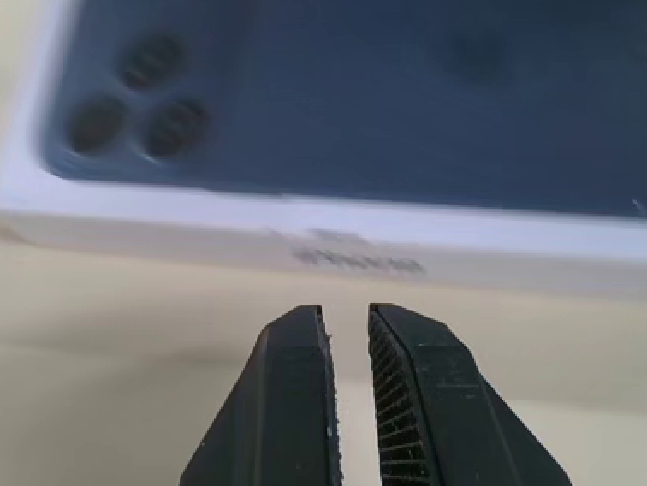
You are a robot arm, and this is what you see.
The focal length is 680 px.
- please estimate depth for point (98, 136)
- about 0.15 m
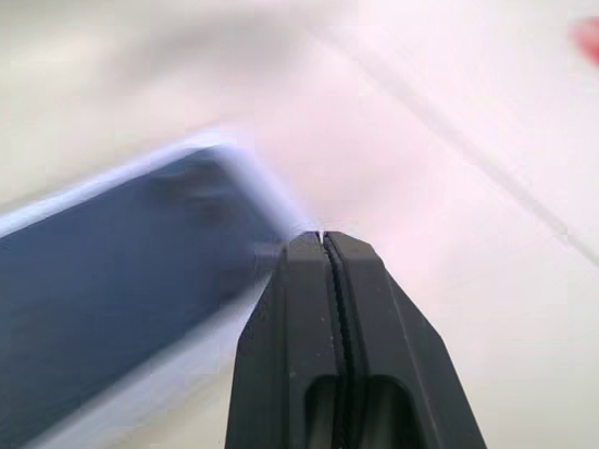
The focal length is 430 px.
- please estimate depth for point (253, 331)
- about 0.07 m
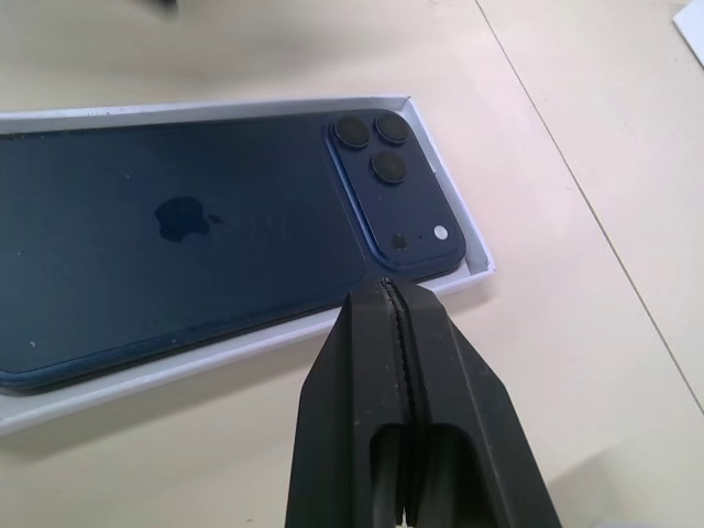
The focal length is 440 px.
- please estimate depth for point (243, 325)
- about 0.13 m
